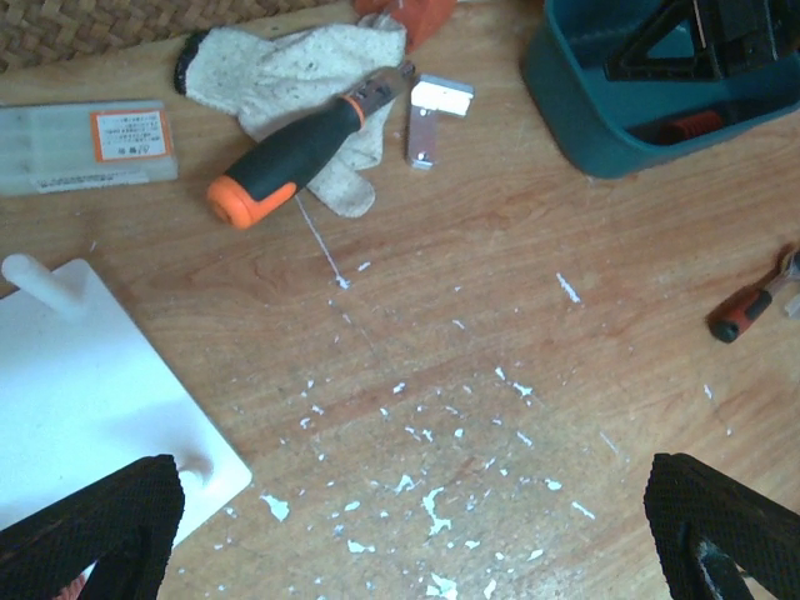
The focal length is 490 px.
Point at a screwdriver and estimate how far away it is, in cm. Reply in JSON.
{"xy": [284, 161], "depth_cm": 29.4}
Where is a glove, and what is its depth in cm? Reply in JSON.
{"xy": [263, 81], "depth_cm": 33.8}
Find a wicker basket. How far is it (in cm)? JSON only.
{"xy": [40, 30], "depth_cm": 28.2}
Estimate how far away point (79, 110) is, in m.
0.291
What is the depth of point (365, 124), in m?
0.349
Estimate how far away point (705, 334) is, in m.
0.397
